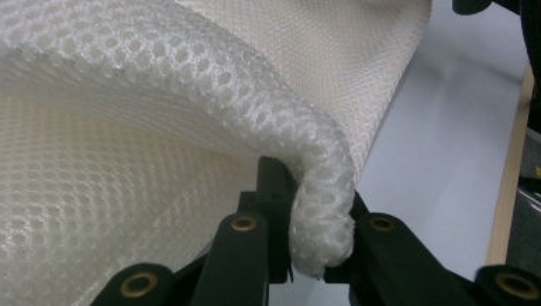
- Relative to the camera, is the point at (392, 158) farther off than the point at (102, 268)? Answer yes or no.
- yes
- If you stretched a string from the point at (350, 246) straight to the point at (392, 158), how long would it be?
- Roughly 14.2 centimetres.
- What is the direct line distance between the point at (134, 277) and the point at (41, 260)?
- Roughly 5.8 centimetres.
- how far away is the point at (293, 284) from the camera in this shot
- Depth: 14.5 centimetres.
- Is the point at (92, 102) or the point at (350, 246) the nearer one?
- The point at (350, 246) is nearer the lens.
